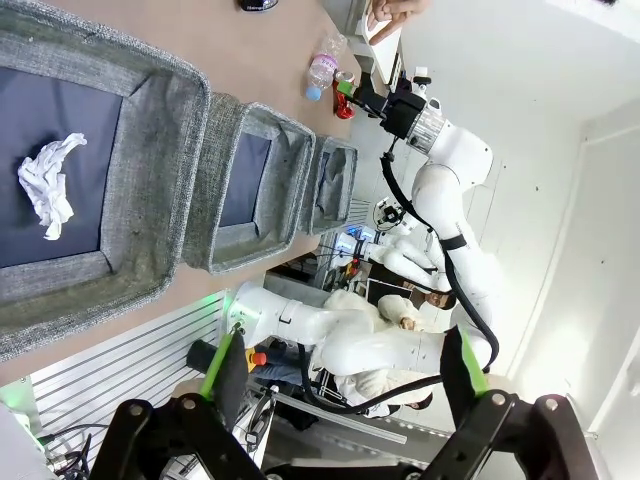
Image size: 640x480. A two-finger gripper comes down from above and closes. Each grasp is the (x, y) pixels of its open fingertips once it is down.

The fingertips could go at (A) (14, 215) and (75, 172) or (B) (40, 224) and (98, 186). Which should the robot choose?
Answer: A

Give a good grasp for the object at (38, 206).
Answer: [[43, 232], [55, 126]]

